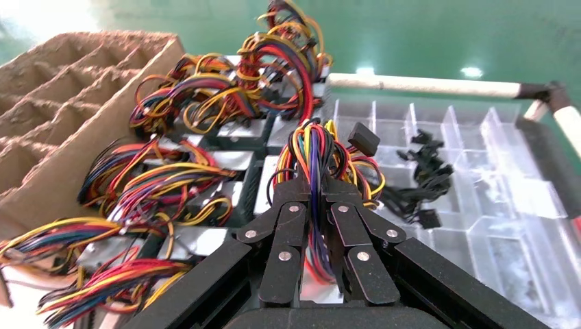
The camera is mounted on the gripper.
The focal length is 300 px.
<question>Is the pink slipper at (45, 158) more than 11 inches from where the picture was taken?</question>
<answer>Pink slipper not found</answer>
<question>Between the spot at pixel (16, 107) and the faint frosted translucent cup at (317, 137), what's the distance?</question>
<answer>No faint frosted translucent cup in this image</answer>
